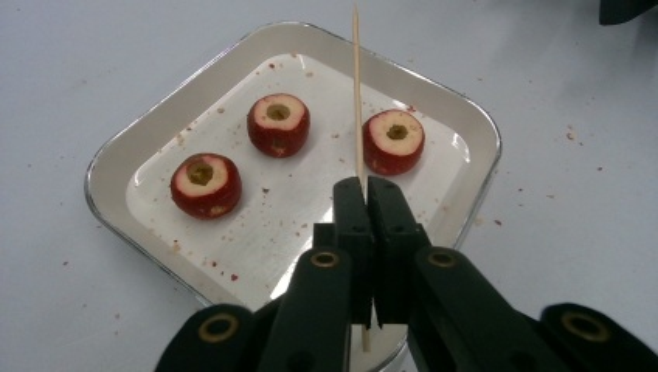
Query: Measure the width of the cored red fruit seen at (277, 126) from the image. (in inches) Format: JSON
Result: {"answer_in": 1}
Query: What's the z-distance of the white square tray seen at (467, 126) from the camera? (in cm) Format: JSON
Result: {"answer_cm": 18}
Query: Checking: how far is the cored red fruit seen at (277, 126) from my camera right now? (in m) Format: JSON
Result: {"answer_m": 0.15}
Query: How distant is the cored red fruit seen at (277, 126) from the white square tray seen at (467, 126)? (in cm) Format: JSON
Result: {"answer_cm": 10}
